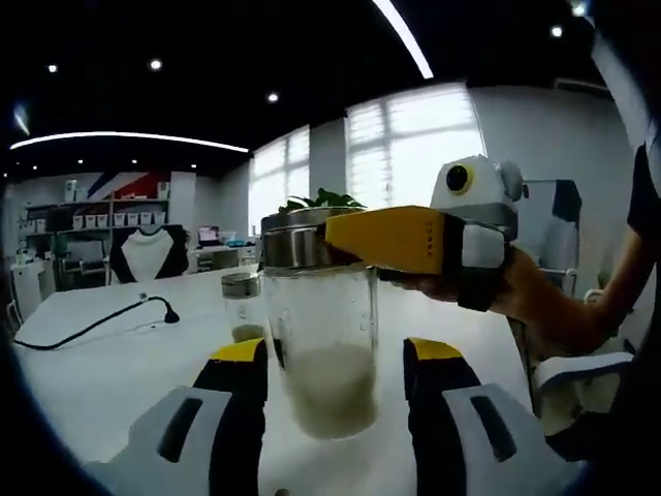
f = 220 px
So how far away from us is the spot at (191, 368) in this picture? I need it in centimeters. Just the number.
21.1
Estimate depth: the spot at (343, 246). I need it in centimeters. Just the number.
6.8
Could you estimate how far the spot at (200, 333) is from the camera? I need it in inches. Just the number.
12.7
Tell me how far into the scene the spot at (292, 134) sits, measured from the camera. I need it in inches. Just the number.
129.5
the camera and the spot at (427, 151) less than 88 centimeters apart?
no
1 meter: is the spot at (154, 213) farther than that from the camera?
yes
